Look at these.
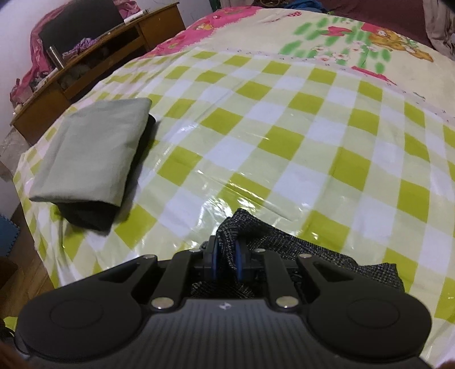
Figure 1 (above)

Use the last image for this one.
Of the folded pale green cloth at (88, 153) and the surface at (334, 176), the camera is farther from the folded pale green cloth at (88, 153).
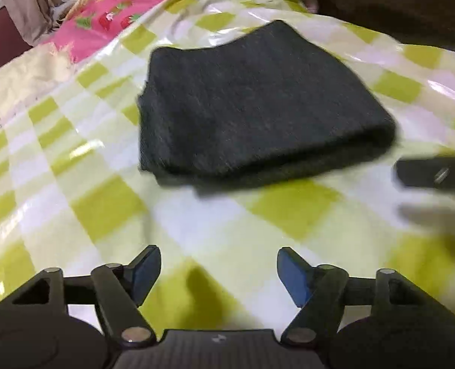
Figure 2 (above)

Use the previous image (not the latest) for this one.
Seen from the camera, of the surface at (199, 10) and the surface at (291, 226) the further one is the surface at (199, 10).
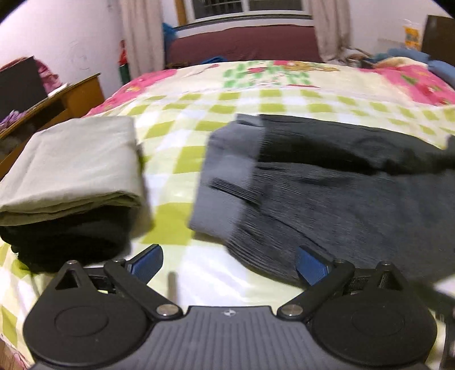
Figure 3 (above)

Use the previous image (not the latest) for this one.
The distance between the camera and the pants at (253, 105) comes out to 22.7 centimeters.
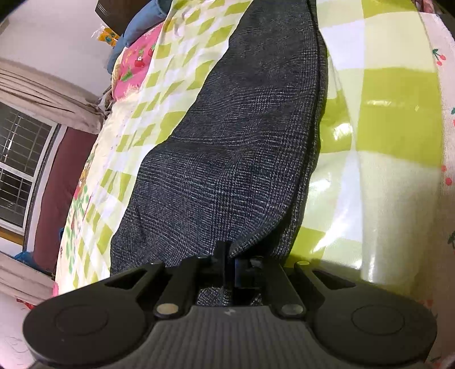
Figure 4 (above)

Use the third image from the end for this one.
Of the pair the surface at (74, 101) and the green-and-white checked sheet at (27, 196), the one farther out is the surface at (74, 101).
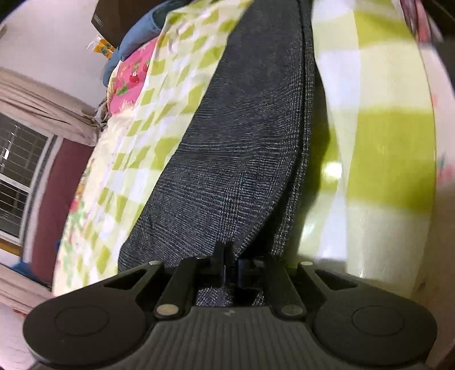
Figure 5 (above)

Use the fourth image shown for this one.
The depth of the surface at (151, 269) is 8.7 centimeters.
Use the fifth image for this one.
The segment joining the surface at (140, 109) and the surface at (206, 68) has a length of 33.9 centimeters.
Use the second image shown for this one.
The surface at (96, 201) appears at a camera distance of 22.8 centimeters.
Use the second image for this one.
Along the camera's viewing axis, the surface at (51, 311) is 6.0 centimeters out.
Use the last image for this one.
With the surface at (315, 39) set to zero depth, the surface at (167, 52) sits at 39.6 centimeters.
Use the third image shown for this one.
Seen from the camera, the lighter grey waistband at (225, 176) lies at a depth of 21.4 centimeters.
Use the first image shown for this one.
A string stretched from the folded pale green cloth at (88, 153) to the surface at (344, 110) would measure 43.7 centimeters.
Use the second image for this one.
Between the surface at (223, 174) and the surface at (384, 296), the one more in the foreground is the surface at (384, 296).
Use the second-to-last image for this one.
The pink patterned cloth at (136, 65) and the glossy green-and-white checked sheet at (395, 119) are 84.6 centimeters apart.
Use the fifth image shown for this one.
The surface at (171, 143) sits 29.4 centimeters from the camera.
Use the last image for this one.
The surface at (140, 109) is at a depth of 57.7 centimeters.
